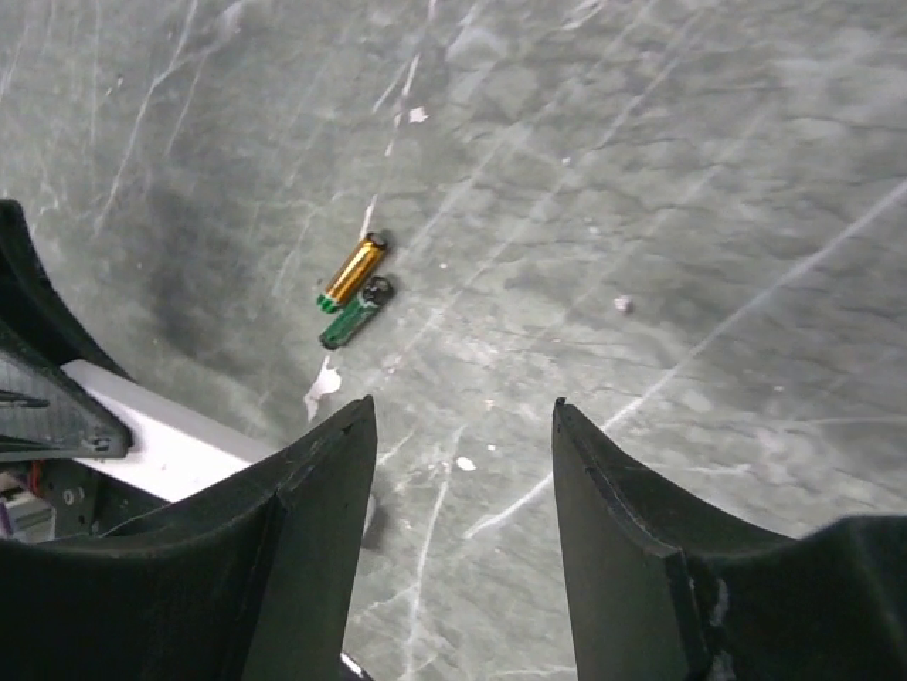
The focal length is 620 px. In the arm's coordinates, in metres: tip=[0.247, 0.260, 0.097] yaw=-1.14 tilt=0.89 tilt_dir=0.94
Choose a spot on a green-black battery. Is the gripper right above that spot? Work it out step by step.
Green-black battery: pixel (362, 308)
Going straight down, the gripper lands at: (594, 364)
Offset right in the picture: about -0.101 m
Offset up in the picture: about 0.017 m
Picture right, in the arm's axes = (cos(yaw), sin(yaw)) = (cos(-1.14), sin(-1.14)) = (0.418, -0.909)
Picture up, in the arm's axes = (-sin(yaw), cos(yaw)) = (0.909, 0.418)
Move = offset right * picture right + offset up * picture up = -0.101 * (0.418, -0.909) + 0.017 * (0.909, 0.418) = (-0.027, 0.099) m
New position = tip + move = (0.247, 0.260) + (-0.027, 0.099) = (0.220, 0.359) m
Distance to move = sqrt((-0.027)^2 + 0.099^2) = 0.103 m
Lined up (within 0.02 m)? 0.103 >= 0.02, so no
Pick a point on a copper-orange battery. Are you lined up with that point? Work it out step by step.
Copper-orange battery: pixel (370, 248)
Going straight down, the gripper lands at: (594, 364)
Offset right in the picture: about -0.094 m
Offset up in the picture: about 0.042 m
Picture right, in the arm's axes = (cos(yaw), sin(yaw)) = (cos(-1.14), sin(-1.14)) = (0.418, -0.909)
Picture up, in the arm's axes = (-sin(yaw), cos(yaw)) = (0.909, 0.418)
Move = offset right * picture right + offset up * picture up = -0.094 * (0.418, -0.909) + 0.042 * (0.909, 0.418) = (-0.001, 0.103) m
New position = tip + move = (0.247, 0.260) + (-0.001, 0.103) = (0.246, 0.363) m
Distance to move = sqrt((-0.001)^2 + 0.103^2) = 0.103 m
Lined up (within 0.02 m)? 0.103 >= 0.02, so no
